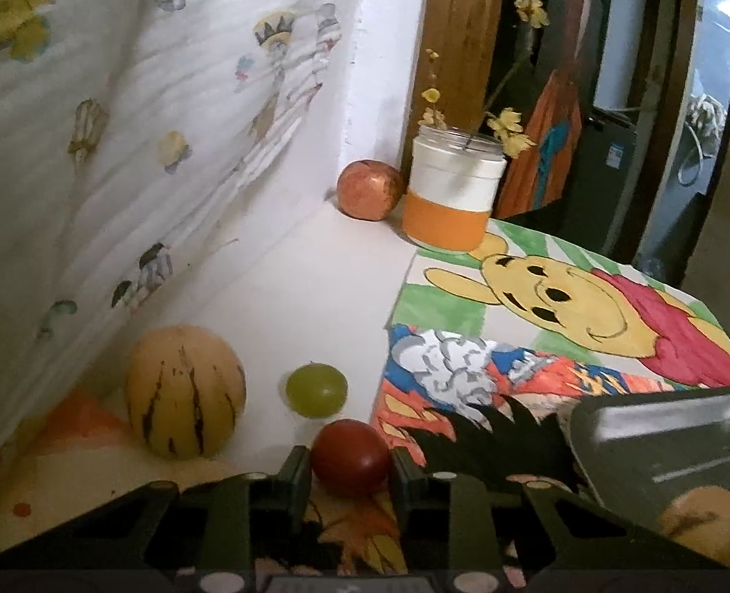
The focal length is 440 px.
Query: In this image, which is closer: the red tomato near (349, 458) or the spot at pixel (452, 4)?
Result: The red tomato near (349, 458) sits closer.
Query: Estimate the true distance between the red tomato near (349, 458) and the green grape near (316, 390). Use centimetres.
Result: Approximately 5.2 centimetres.
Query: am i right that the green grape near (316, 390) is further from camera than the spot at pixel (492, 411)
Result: no
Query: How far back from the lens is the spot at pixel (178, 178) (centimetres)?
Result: About 17.0 centimetres from the camera.
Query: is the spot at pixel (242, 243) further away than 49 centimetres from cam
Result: no
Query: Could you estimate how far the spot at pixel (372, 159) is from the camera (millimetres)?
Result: The depth is 475 millimetres.
